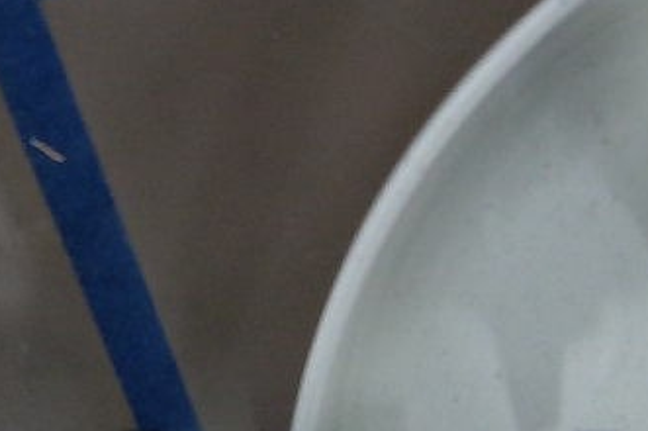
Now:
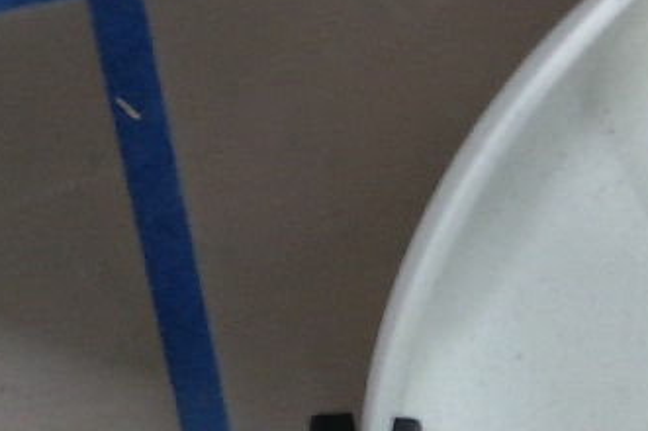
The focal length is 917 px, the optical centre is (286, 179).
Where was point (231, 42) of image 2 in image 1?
[161, 57]
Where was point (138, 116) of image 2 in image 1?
[61, 158]
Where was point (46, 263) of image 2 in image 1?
out of view
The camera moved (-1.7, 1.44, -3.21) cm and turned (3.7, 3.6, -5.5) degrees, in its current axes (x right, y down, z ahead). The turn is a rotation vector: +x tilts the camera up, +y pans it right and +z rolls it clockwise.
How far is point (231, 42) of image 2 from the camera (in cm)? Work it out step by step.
In image 1: (161, 57)
Lens distortion: small
With the camera's turn undone = (161, 57) rotated by (-3.7, -3.6, 5.5) degrees = (112, 102)
Disparity in x = 112 − 231 = -119 px
Pixels from centre = 112 − 286 = -174 px
Depth = (focal length × move right − pixels from centre × move ahead) / disparity = (917 × (-1.7) − (-174) × (-3.21)) / (-119) = (-1558.9 − 558.54) / (-119) = -2117.44 / (-119) = 17.8 cm
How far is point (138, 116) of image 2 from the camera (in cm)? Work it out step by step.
In image 1: (61, 158)
Lens distortion: small
With the camera's turn undone = (61, 158) rotated by (-3.7, -3.6, 5.5) degrees = (-1, 193)
Disparity in x = -1 − 138 = -139 px
Pixels from centre = -1 − 286 = -287 px
Depth = (focal length × move right − pixels from centre × move ahead) / disparity = (917 × (-1.7) − (-287) × (-3.21)) / (-139) = (-1558.9 − 921.27) / (-139) = -2480.17 / (-139) = 17.8 cm
